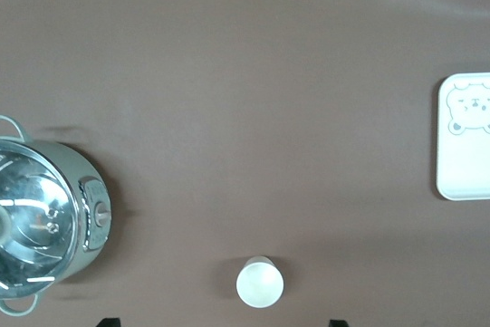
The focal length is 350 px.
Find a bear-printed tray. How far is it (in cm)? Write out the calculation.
Pixel: (485, 109)
Endpoints: (485, 73), (485, 198)
Span in pixels = 198 − 73 = 125 px
Actual span ≈ 22.1 cm
Distance from the camera = focal length × actual span / span in pixels = 350 × 22.1 / 125 = 61.9 cm
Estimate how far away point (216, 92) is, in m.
0.626
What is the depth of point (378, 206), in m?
0.646
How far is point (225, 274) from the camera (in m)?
0.665
